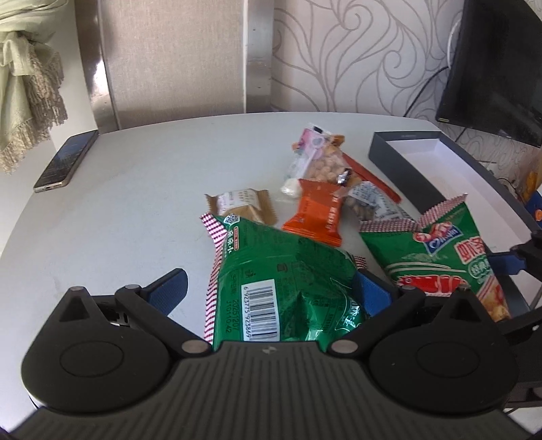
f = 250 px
i need the depth for the orange packet
In m, please. Tell me briefly.
Answer:
About 0.226m.
Compute the depth of the chips bag located at [437, 257] in camera coordinates. In m, please. Tell me briefly.
Answer:
Roughly 0.146m from the viewpoint.
Find a dark green bag and give the pixel.
Answer:
[284, 284]
